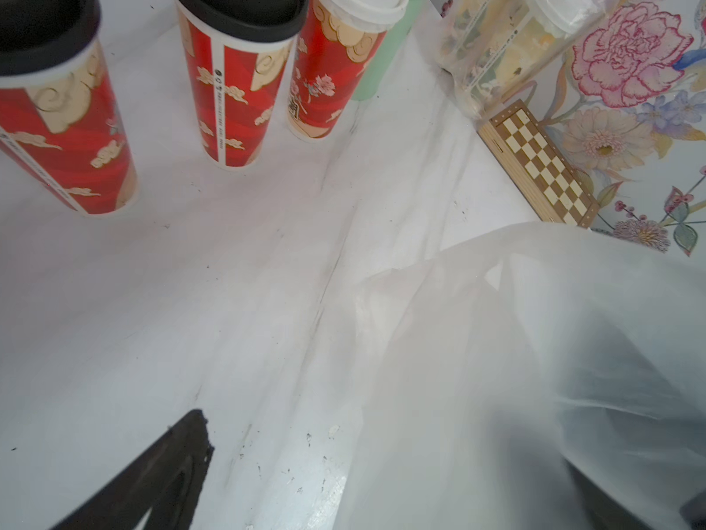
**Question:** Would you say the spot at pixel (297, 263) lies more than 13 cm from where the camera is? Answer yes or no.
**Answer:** Yes

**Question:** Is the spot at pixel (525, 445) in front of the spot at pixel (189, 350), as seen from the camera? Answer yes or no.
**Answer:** Yes

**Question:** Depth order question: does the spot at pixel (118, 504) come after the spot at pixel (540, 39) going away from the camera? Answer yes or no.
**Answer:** No

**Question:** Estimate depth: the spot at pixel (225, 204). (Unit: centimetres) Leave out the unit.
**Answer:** 30.8

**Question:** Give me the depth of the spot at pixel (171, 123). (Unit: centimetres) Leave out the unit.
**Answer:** 30.9

